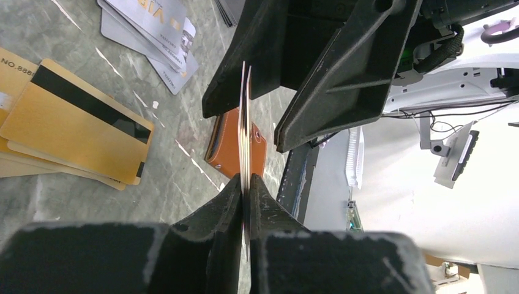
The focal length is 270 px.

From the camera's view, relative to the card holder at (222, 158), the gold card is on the left.
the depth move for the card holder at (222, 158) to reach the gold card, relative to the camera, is closer
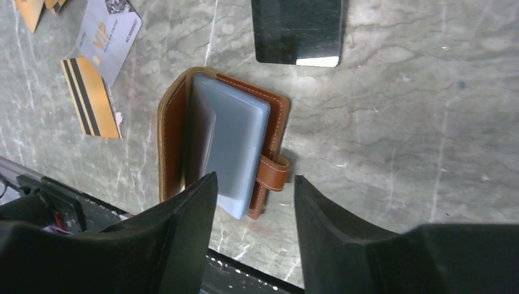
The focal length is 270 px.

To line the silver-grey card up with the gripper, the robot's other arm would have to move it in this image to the right.
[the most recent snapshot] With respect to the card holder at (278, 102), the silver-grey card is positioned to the left in the frame.
